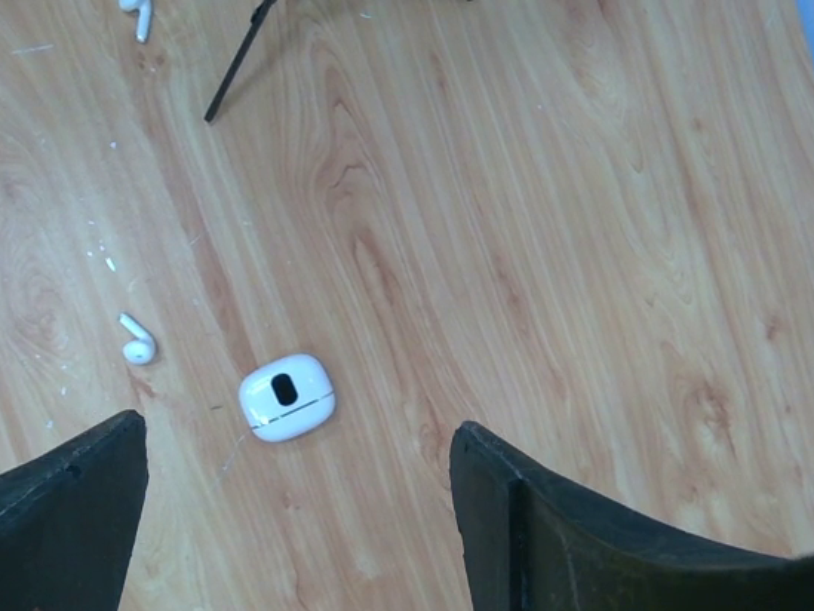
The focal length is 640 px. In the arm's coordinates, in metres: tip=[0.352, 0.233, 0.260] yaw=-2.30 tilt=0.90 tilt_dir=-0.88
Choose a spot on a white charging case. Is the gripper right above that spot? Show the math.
White charging case: at (288, 399)
Where the gripper would land: (246, 387)
Gap right in the picture ≈ 0.024 m
Gap up in the picture ≈ -0.007 m
Picture right, in the arm's axes = (cos(yaw), sin(yaw)) = (cos(-2.30), sin(-2.30)) = (-0.666, -0.746)
Picture up, in the arm's axes = (-sin(yaw), cos(yaw)) = (0.746, -0.666)
Move = gap right × picture right + gap up × picture up = 0.024 × (-0.666, -0.746) + (-0.007) × (0.746, -0.666) = (-0.021, -0.013) m
New position = tip + move = (0.352, 0.233) + (-0.021, -0.013) = (0.331, 0.220) m
Distance to move = √((-0.021)² + (-0.013)²) = 0.025 m
Lined up (within 0.02 m)? 0.025 ≥ 0.02, so no
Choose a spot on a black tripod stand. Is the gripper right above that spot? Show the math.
Black tripod stand: at (221, 92)
Where the gripper would land: (246, 387)
Gap right in the picture ≈ -0.013 m
Gap up in the picture ≈ 0.172 m
Picture right, in the arm's axes = (cos(yaw), sin(yaw)) = (cos(-2.30), sin(-2.30)) = (-0.666, -0.746)
Picture up, in the arm's axes = (-sin(yaw), cos(yaw)) = (0.746, -0.666)
Move = gap right × picture right + gap up × picture up = -0.013 × (-0.666, -0.746) + 0.172 × (0.746, -0.666) = (0.137, -0.105) m
New position = tip + move = (0.352, 0.233) + (0.137, -0.105) = (0.489, 0.128) m
Distance to move = √(0.137² + (-0.105)²) = 0.173 m
Lined up (within 0.02 m)? 0.173 ≥ 0.02, so no
